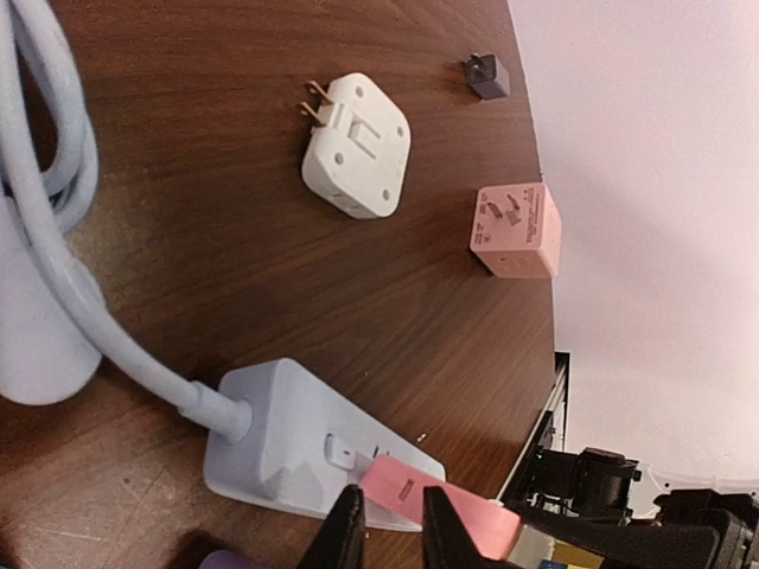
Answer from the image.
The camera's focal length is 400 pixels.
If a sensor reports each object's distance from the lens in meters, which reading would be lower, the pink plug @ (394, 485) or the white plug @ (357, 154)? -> the pink plug
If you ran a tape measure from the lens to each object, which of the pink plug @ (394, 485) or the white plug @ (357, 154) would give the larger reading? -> the white plug
